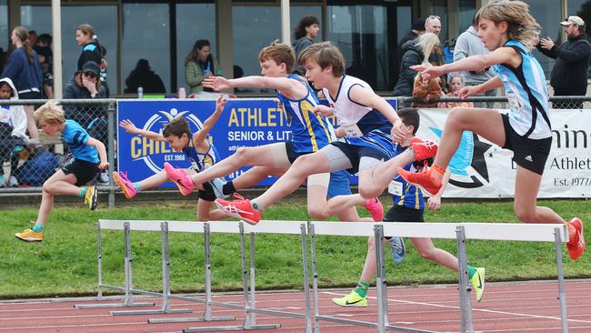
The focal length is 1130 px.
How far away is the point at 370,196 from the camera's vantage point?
9.69 meters

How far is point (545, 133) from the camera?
26.9 feet

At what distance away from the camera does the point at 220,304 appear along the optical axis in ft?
35.4

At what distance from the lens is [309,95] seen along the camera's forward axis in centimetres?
1036

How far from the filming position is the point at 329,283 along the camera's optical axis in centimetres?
1412

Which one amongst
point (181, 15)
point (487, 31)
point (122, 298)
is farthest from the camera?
point (181, 15)

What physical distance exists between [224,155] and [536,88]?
9104 millimetres

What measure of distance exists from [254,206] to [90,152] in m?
5.05

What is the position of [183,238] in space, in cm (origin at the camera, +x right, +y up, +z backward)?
(-154, -99, -1550)

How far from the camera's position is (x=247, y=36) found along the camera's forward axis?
75.8 feet

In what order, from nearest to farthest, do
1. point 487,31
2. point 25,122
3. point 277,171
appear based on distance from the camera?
point 487,31 < point 277,171 < point 25,122

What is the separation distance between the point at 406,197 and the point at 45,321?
150 inches

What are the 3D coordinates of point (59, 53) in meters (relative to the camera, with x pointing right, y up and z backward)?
(-3.92, 1.88, -18.83)

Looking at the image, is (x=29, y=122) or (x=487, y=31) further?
(x=29, y=122)

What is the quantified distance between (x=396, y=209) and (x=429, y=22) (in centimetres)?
682

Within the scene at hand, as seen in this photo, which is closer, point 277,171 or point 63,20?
point 277,171

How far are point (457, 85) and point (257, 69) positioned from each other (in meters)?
6.37

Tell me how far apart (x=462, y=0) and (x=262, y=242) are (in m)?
9.92

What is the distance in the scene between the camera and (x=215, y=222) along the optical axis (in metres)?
10.2

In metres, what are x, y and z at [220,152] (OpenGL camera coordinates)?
(-1.11, 0.21, -16.81)

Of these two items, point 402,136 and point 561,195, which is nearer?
point 402,136

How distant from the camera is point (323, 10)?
2319 cm

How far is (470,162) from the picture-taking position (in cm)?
1688
